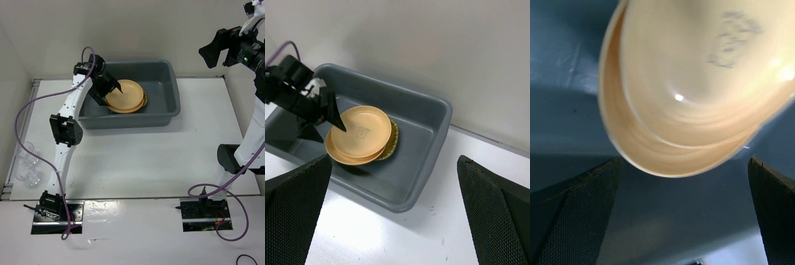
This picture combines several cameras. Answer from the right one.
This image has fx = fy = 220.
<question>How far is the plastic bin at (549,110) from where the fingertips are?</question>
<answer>0.137 m</answer>
